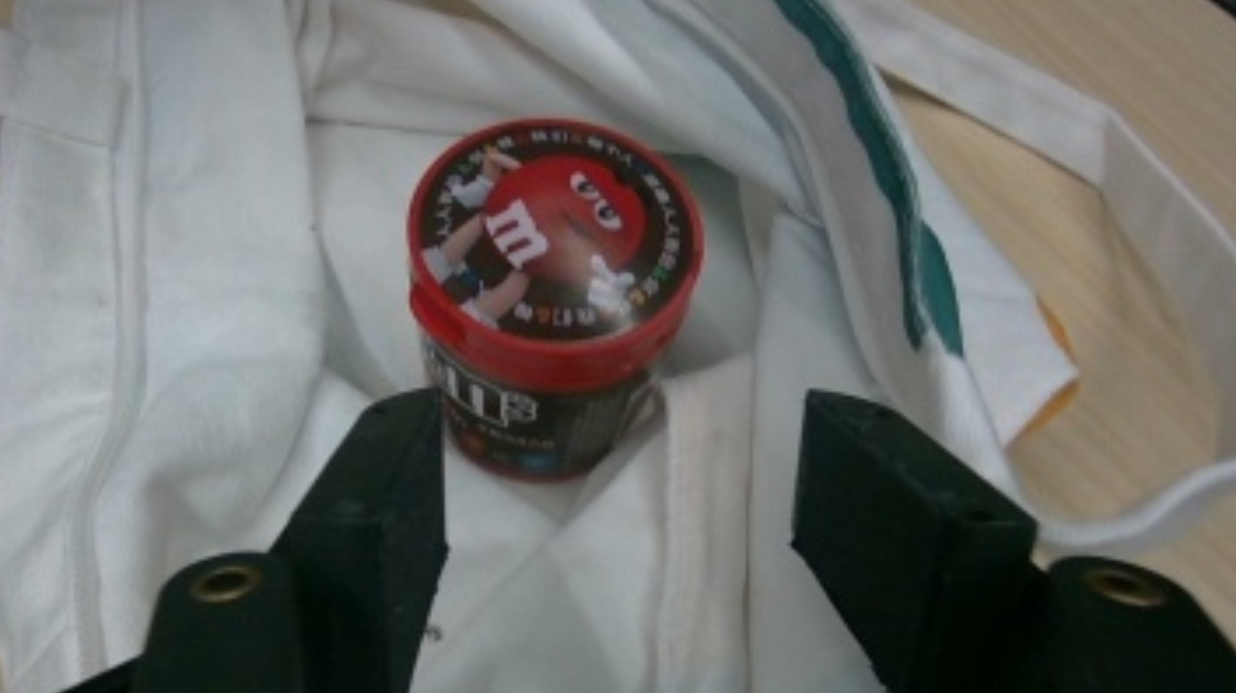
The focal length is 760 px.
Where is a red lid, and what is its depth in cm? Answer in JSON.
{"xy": [554, 222], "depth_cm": 16.1}
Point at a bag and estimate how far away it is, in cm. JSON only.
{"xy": [229, 113], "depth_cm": 23.7}
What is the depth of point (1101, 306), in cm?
26.5
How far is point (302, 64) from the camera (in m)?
0.250
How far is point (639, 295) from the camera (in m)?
0.156
